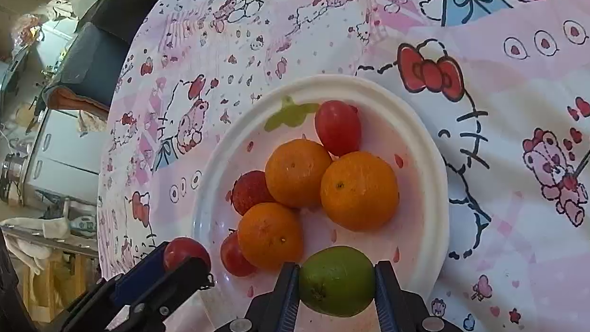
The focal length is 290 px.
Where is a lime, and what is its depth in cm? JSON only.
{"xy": [336, 280], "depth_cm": 10.6}
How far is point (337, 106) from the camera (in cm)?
17.4
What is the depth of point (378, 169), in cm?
15.0
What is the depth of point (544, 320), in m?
0.095
